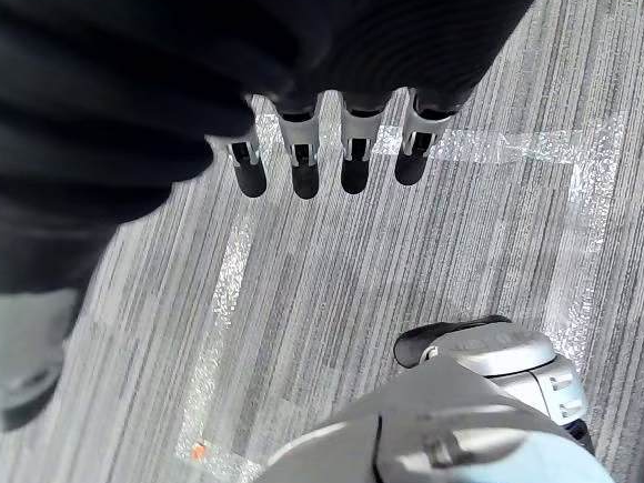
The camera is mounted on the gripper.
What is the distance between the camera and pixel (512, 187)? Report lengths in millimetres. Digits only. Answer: 583
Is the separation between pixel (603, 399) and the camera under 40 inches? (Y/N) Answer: Y
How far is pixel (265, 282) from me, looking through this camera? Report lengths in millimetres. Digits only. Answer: 654
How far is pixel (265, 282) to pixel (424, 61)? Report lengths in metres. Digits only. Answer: 0.605
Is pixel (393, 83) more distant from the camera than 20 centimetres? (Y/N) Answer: N
